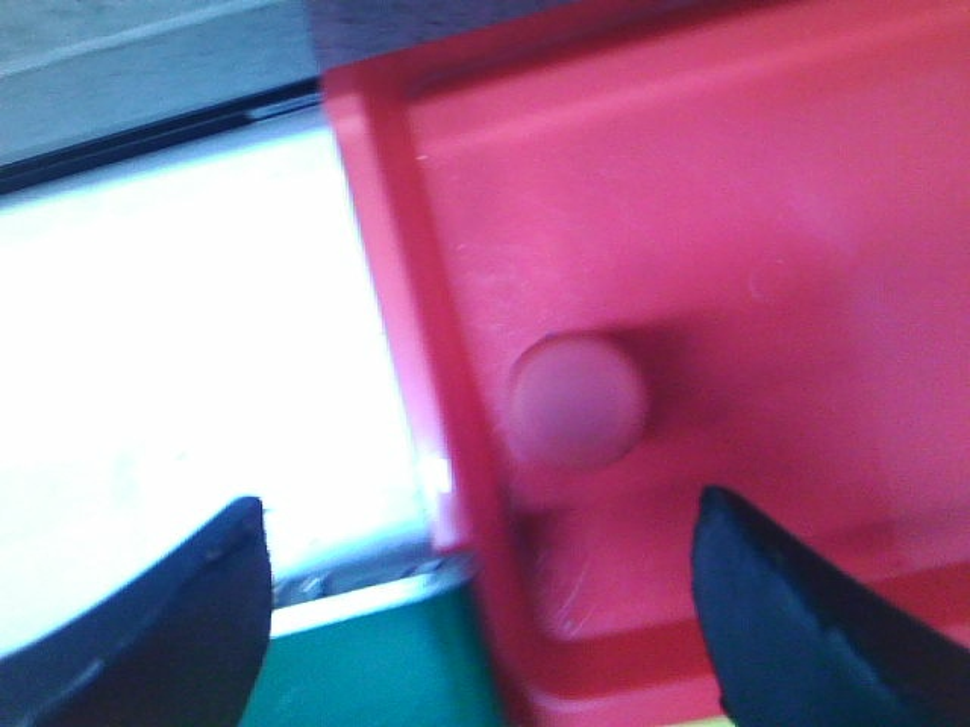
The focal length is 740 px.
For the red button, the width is 3.6 cm.
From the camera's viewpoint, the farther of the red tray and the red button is the red tray.
